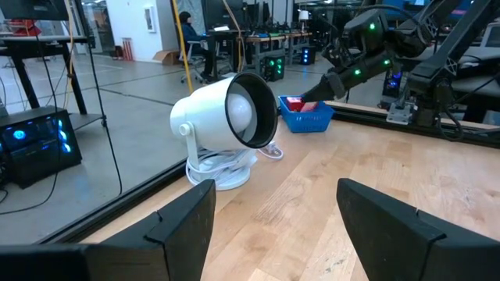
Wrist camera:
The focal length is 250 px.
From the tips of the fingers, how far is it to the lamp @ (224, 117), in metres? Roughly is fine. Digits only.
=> 0.22
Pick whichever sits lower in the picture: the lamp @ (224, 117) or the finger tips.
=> the finger tips
